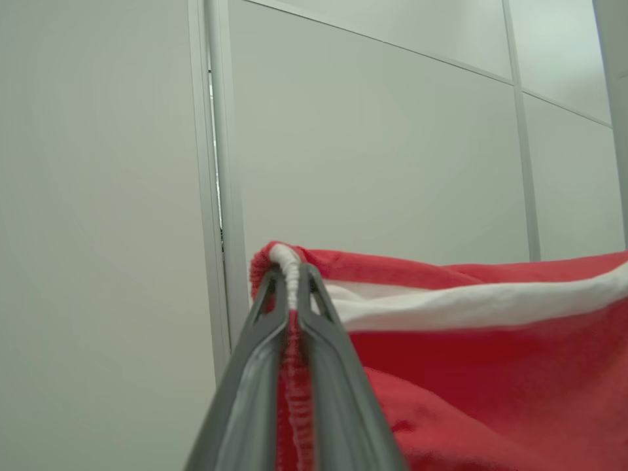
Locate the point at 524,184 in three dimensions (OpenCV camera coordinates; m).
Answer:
(0.648, -0.156, 1.016)

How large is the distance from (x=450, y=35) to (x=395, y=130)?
1.176ft

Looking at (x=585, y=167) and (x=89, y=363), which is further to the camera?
(x=585, y=167)

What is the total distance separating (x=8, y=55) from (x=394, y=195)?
0.735 m

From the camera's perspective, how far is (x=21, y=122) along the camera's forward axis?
1.395ft

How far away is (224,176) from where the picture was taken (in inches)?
22.52

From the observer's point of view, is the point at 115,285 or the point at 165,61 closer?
the point at 115,285

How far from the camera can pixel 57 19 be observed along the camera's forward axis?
1.508ft

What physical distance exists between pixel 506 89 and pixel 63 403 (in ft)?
4.417

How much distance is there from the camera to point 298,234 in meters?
0.637

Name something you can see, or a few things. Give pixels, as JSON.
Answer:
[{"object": "white band", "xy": [468, 305]}]

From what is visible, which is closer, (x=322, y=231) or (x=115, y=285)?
(x=115, y=285)

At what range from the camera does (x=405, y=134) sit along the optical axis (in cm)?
81.1

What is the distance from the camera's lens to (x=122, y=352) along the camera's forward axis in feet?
1.515

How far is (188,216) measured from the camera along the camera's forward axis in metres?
0.533

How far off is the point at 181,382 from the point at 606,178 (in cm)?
148.8

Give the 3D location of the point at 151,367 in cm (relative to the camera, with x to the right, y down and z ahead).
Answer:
(-25.5, 20.8, 48.1)

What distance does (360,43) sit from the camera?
755 mm
